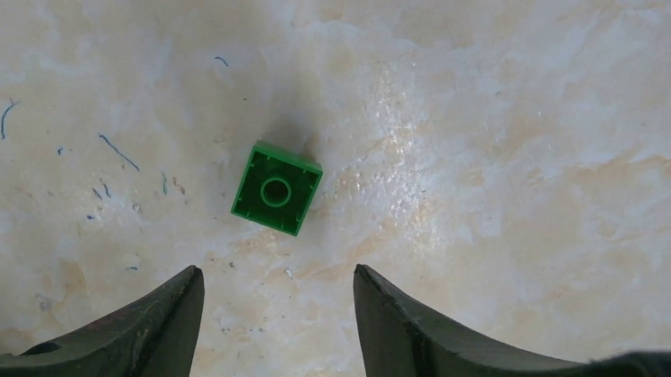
Would a 2 centimeters slot accommodate the green cube located at column 281, row 176 widthwise? Yes or no?
=> no
